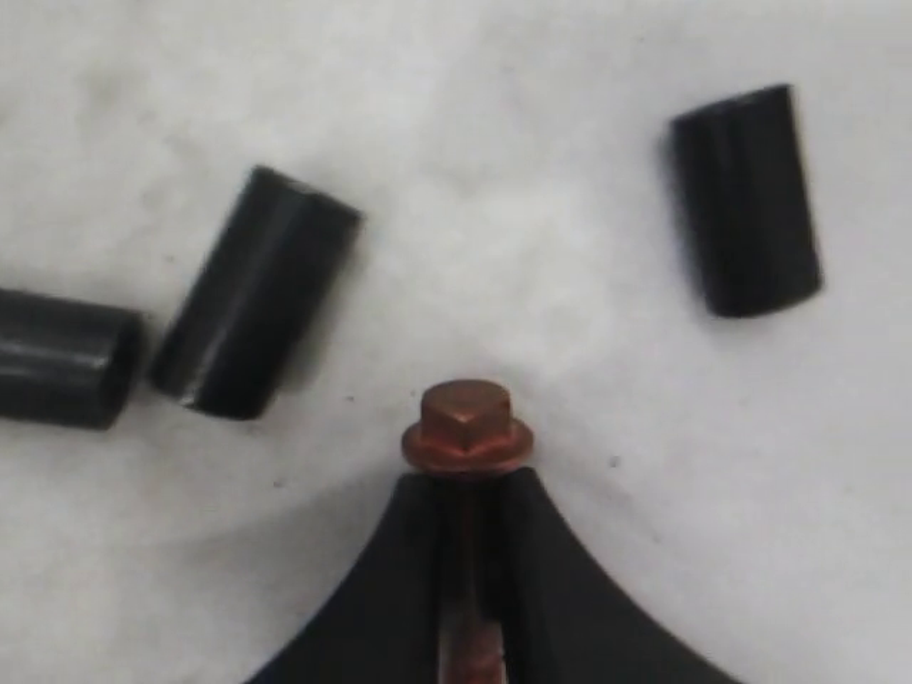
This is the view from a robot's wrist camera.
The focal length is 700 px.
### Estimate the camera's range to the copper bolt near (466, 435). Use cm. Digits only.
9.9

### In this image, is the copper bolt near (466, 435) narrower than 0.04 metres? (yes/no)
Yes.

